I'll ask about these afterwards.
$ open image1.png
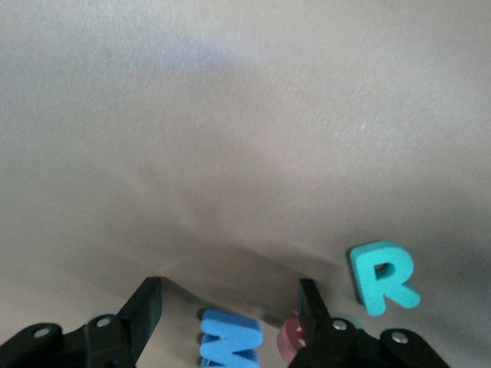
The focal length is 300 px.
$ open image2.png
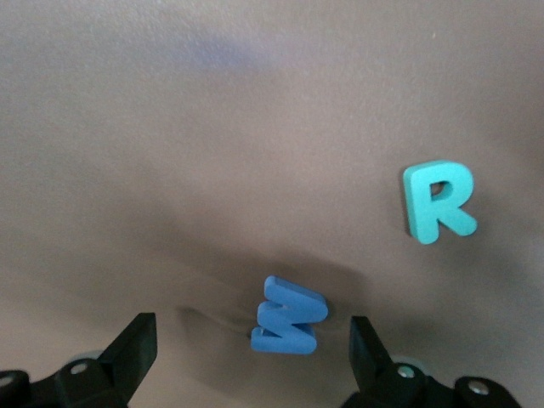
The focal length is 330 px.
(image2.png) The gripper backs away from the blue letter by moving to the left.
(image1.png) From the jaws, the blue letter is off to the right as seen in the photo.
